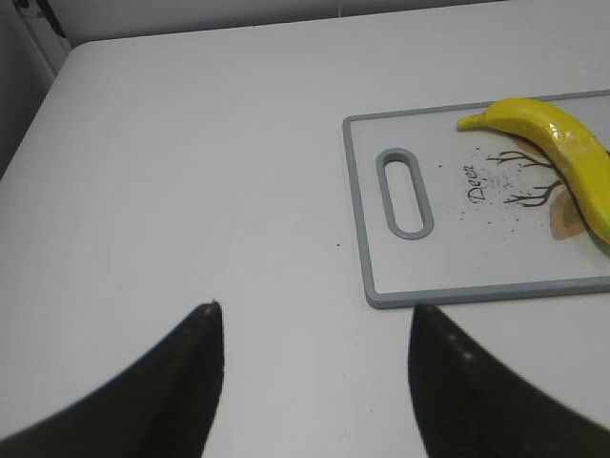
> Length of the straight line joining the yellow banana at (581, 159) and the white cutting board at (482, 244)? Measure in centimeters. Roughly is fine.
12 cm
